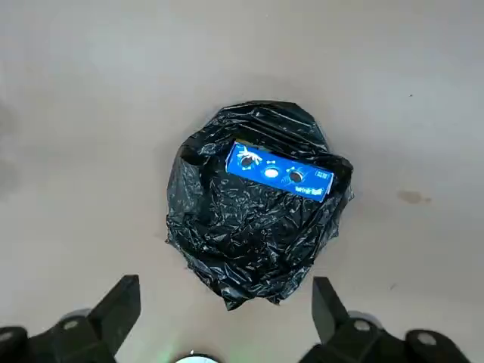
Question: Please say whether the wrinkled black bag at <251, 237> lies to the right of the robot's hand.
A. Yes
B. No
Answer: A. Yes

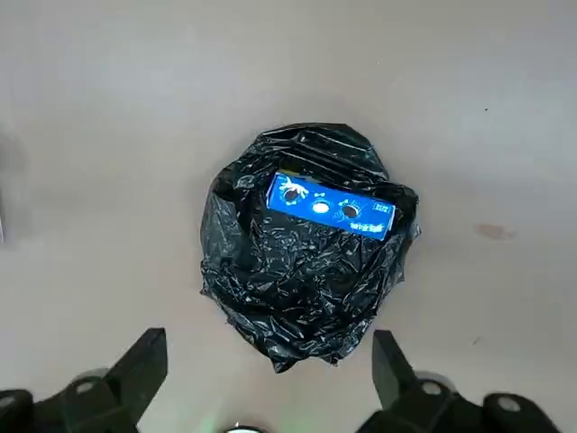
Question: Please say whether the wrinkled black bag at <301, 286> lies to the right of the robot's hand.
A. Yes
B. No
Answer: A. Yes

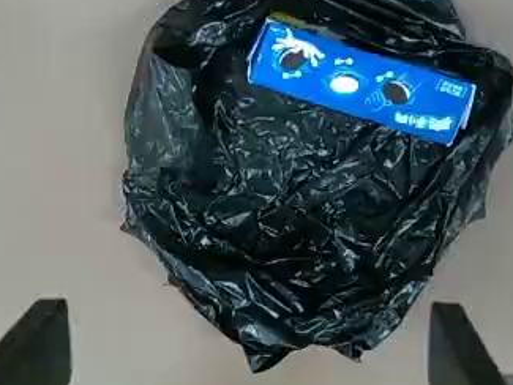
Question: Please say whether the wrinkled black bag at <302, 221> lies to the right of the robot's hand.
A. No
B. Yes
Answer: B. Yes

